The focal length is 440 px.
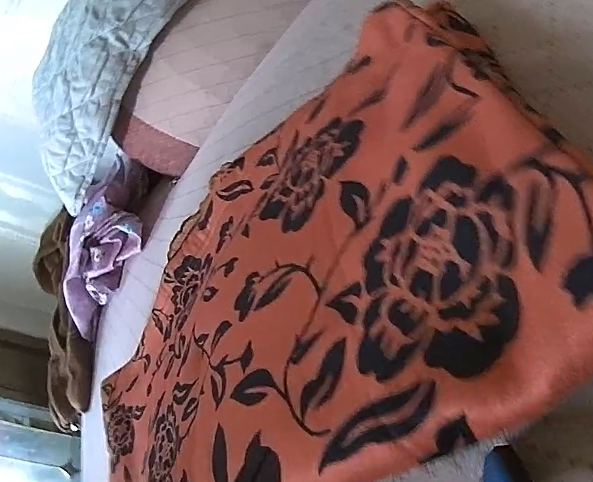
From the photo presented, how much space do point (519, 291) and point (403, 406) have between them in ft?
0.15

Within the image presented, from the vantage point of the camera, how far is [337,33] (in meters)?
0.37

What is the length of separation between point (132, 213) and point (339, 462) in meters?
0.70

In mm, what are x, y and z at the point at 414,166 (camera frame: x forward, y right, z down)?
(151, 41, -27)

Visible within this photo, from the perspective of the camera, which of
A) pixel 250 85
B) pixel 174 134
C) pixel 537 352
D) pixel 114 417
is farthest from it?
pixel 174 134

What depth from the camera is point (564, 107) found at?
0.460ft

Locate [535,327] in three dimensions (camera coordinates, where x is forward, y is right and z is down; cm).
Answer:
(9.2, 5.6, 1.9)

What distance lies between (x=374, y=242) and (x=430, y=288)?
37mm

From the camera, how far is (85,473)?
0.70 meters

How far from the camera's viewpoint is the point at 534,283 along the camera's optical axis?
0.310 feet

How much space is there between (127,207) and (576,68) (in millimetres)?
717

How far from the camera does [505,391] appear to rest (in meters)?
0.09

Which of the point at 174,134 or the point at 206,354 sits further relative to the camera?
the point at 174,134

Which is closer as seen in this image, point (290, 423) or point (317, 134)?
point (290, 423)

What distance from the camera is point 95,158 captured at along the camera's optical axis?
652 millimetres

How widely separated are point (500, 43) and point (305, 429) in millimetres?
194

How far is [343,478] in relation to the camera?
0.414ft

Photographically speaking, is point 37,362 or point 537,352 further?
point 37,362

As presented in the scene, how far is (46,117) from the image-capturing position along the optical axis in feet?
2.13

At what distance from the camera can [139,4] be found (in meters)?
0.50

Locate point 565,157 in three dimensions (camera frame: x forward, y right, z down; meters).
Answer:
(0.093, 0.064, -0.024)

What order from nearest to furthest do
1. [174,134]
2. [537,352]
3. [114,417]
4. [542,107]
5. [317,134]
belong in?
[537,352] → [542,107] → [317,134] → [114,417] → [174,134]

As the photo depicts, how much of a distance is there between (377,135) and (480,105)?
0.221ft
